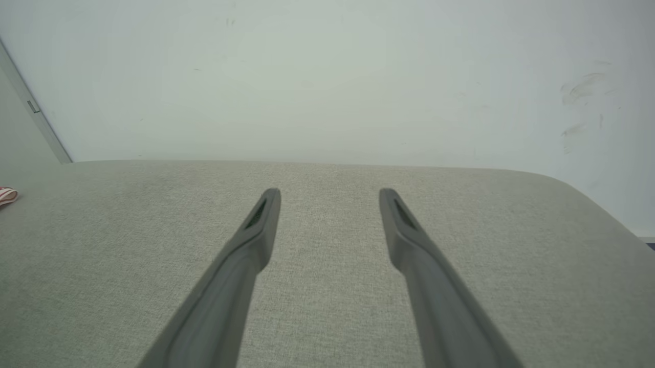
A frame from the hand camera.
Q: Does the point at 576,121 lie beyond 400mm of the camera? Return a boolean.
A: true
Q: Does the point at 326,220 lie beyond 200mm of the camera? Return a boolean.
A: true
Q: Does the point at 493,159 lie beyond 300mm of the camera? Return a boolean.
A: true
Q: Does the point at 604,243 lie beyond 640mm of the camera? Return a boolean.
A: false
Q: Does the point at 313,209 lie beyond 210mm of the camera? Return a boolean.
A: true
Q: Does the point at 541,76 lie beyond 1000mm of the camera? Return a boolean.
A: false
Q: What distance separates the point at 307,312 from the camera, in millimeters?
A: about 215mm
